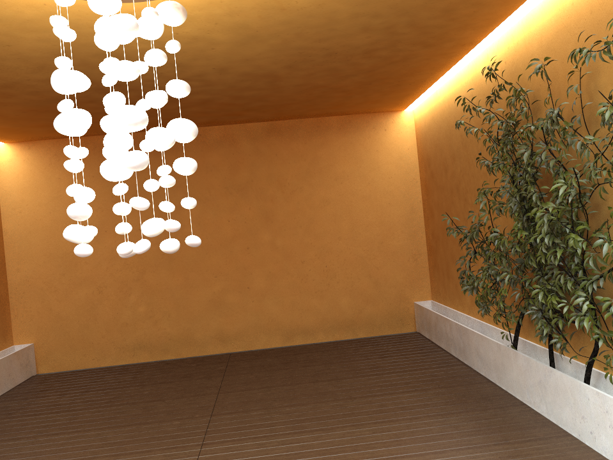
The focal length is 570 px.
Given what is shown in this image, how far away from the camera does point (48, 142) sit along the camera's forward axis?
7363 mm

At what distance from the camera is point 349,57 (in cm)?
500

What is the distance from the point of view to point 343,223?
7.61 m

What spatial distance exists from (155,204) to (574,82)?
5.32m

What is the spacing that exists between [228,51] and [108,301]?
421 centimetres

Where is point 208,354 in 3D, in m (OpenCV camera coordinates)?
(-1.29, 1.65, 7.49)

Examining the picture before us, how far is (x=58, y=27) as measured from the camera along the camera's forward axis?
8.20 ft

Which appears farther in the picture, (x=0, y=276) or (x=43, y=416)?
(x=0, y=276)

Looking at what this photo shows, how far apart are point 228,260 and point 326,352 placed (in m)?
1.79

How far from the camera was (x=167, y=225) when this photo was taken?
266 centimetres

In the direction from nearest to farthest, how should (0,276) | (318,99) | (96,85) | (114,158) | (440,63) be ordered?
(114,158) < (96,85) < (440,63) < (318,99) < (0,276)

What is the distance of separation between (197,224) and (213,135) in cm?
120

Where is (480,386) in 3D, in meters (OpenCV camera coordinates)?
(1.52, 1.37, 4.94)

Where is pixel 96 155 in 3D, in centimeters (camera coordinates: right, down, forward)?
(-274, -97, 740)

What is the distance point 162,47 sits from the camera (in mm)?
4284

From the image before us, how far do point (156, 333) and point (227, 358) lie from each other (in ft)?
3.53

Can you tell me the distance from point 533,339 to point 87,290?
5433mm

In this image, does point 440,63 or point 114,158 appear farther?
point 440,63

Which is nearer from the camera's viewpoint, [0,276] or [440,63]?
[440,63]

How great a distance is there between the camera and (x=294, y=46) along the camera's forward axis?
454 centimetres

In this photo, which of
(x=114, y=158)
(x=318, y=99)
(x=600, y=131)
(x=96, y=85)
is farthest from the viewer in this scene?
(x=318, y=99)

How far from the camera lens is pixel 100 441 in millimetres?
4524

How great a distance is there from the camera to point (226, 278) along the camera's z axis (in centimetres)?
751
